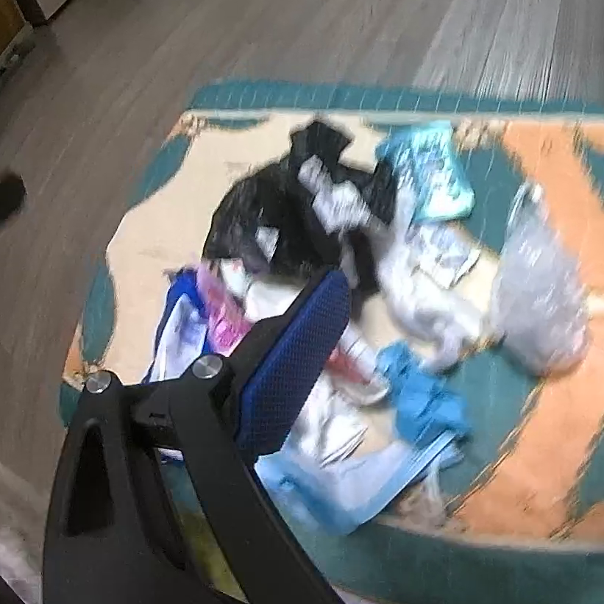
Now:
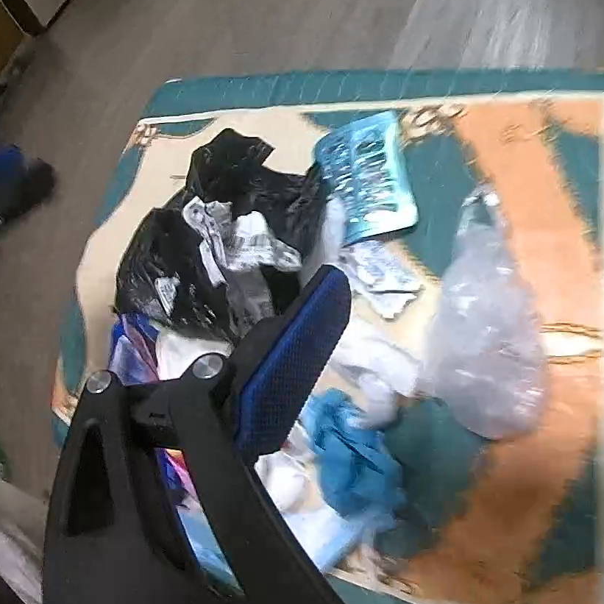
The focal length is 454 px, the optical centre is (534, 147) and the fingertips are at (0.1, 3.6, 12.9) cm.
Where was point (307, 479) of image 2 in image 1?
[364, 427]
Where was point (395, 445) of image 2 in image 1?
[456, 387]
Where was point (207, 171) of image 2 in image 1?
[306, 148]
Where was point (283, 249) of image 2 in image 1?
[372, 216]
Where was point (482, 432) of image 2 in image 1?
[534, 371]
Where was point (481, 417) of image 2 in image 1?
[535, 356]
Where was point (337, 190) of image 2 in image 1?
[403, 180]
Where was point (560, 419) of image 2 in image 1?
[596, 362]
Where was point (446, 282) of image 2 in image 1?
[502, 253]
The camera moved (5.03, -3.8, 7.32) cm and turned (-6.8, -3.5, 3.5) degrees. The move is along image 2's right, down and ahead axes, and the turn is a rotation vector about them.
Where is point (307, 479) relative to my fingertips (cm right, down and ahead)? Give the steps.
Match in image 1: (364, 427)
Lens distortion: too large to triangulate
Depth ~ 18.9 cm
Right of the camera ~ -13.4 cm
Down from the camera ~ 19.7 cm
Offset = (right, down, depth) - fingertips = (-13.4, 19.7, 18.9) - (0.1, 3.6, 12.9) = (-13.5, 16.1, 6.0) cm
Between the fingers? no
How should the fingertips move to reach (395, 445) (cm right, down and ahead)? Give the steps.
Match in image 1: (456, 387)
Lens distortion: too large to triangulate
Depth ~ 20.4 cm
Right of the camera ~ -7.7 cm
Down from the camera ~ 16.6 cm
Offset = (right, down, depth) - fingertips = (-7.7, 16.6, 20.4) - (0.1, 3.6, 12.9) = (-7.8, 13.0, 7.5) cm
Between the fingers? no
